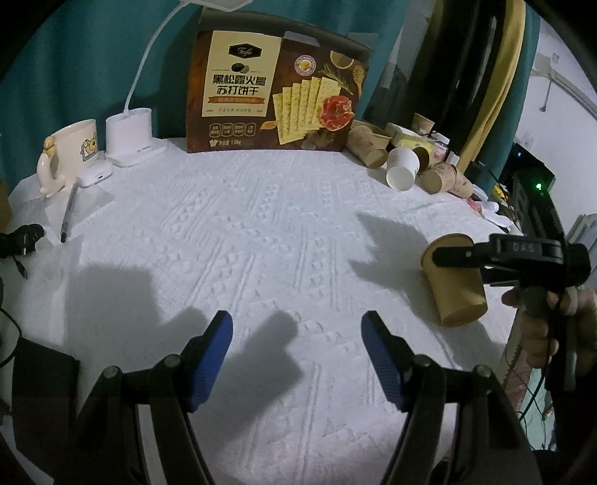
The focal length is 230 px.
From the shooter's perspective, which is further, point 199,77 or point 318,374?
point 199,77

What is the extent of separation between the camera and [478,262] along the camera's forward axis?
6.08 inches

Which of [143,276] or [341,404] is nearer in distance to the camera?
[341,404]

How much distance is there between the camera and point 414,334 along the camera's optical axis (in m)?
0.183

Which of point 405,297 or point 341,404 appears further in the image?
point 405,297

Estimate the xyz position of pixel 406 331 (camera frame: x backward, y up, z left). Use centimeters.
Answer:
(-18.4, -7.1, -10.1)

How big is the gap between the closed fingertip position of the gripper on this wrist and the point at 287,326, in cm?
4.1

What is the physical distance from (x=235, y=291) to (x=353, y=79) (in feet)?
1.455

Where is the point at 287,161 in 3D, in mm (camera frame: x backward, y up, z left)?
(-375, 160, 14)

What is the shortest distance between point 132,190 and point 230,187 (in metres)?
0.135

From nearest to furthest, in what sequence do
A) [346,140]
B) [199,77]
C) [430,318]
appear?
[430,318]
[199,77]
[346,140]

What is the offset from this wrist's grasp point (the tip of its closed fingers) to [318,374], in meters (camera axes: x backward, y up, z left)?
(-0.014, -0.049, -0.016)

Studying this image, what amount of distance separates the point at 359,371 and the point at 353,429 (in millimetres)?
47

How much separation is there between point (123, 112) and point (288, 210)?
0.360m

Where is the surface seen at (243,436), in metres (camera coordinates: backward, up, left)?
(-0.104, -0.110, 0.032)

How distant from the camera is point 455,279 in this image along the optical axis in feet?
0.602

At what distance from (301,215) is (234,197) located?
85 mm

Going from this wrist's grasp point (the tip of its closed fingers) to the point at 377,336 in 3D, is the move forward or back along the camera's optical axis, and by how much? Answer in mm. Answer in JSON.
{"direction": "back", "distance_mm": 38}

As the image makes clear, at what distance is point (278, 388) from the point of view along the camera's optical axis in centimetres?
13.2

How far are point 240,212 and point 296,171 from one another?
0.152 meters

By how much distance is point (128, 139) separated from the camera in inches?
10.60

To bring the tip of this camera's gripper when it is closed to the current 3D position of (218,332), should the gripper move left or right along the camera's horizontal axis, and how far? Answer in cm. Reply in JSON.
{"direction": "left", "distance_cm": 3.5}

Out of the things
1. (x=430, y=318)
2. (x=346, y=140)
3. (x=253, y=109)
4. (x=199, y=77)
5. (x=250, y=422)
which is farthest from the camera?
(x=346, y=140)

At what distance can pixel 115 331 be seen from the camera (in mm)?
123

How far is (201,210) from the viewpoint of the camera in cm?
23.6

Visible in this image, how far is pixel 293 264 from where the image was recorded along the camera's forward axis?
0.212 metres

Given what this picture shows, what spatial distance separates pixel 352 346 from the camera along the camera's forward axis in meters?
0.165
